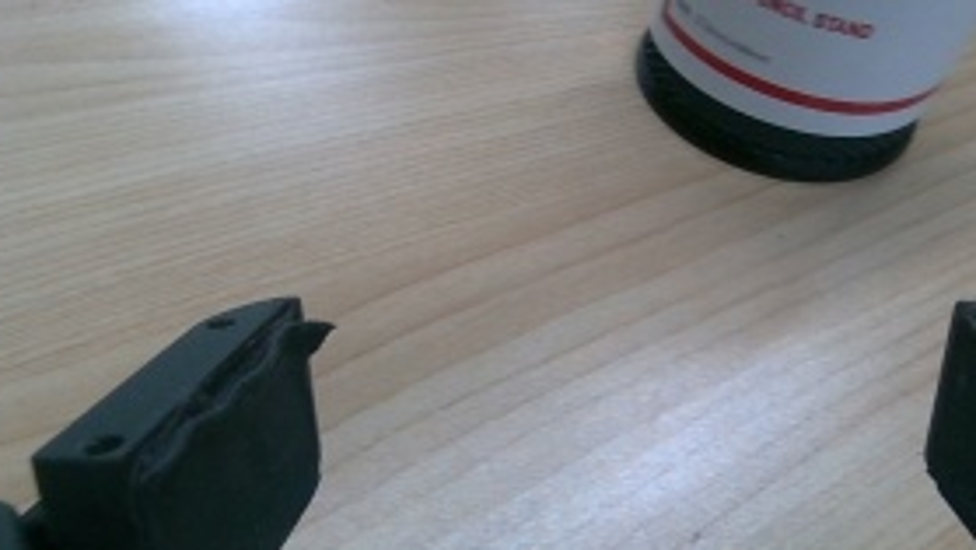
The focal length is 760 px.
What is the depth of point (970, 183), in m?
0.211
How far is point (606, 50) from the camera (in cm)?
22.6
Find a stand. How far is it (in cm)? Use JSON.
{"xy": [827, 36], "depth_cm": 17.3}
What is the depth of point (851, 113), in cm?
18.8
